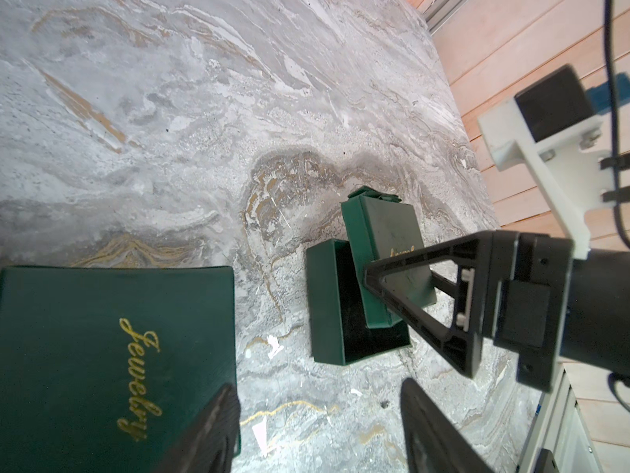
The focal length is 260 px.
farthest of the surface at (490, 218) and the surface at (39, 349)	The surface at (490, 218)
far object the surface at (523, 126) vs the surface at (433, 123)	The surface at (433, 123)
nearest pick (the surface at (314, 310), the surface at (457, 419))	The surface at (314, 310)
distance camera to the surface at (358, 25)	14.4 inches
the surface at (39, 349)–the surface at (523, 126) distance	9.0 inches
